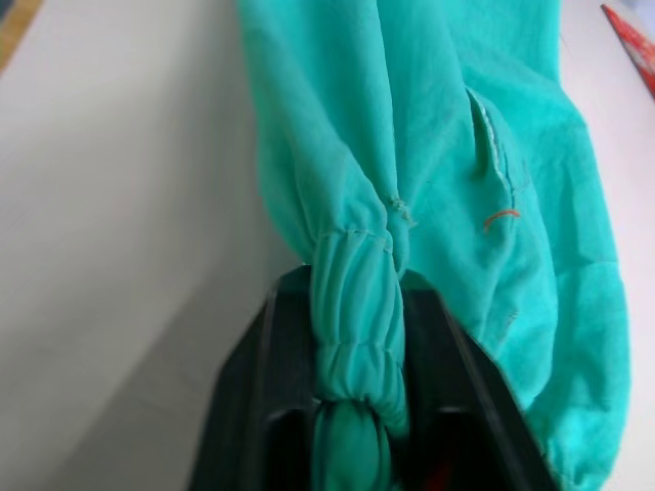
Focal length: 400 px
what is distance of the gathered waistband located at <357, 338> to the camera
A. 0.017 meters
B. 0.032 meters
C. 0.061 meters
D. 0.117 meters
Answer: C
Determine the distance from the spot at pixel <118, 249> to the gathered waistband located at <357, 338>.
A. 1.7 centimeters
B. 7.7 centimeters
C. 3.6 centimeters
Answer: B
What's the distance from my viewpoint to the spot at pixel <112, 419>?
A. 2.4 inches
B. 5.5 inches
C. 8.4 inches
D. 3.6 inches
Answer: D
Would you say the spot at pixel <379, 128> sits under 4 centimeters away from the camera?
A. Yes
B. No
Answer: B
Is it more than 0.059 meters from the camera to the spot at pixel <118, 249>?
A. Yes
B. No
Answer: A
